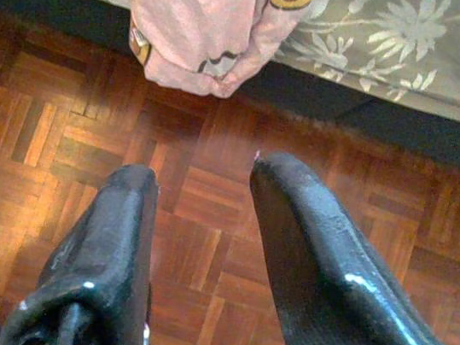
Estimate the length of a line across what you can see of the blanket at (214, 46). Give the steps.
Real span ≈ 20.0 cm
Opposite edges: (131, 46), (278, 46)
Apparent span = 278 - 131 = 147 px
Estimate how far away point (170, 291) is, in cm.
70.6
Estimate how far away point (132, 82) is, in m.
0.694
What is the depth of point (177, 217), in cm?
70.4
